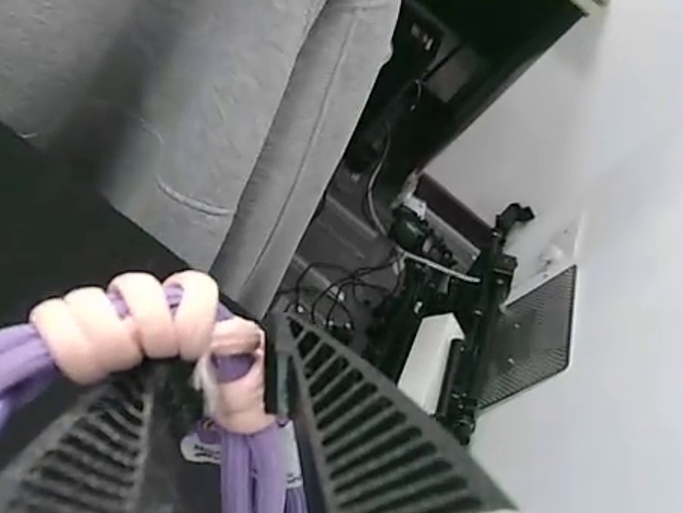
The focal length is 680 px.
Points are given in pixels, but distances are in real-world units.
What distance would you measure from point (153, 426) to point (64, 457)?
1.3 centimetres

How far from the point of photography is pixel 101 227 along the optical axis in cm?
38.1

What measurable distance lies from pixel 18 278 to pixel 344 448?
29.5 cm

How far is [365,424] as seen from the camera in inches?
3.94

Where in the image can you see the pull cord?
(145, 317)

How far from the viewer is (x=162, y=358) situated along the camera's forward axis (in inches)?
4.37

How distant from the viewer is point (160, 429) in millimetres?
99

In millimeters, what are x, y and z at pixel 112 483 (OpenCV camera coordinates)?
(-29, 29, 87)

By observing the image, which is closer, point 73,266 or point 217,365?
point 217,365

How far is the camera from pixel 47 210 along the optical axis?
36.7 centimetres

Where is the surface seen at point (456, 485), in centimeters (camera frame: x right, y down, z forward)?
(1.5, 2.9, 9.2)

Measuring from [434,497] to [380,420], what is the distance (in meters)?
0.01

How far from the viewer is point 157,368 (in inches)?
4.31

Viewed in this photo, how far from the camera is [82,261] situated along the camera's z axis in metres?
0.36

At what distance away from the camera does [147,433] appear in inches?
3.77

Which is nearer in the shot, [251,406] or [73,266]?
[251,406]

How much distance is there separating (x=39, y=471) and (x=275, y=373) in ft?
0.13
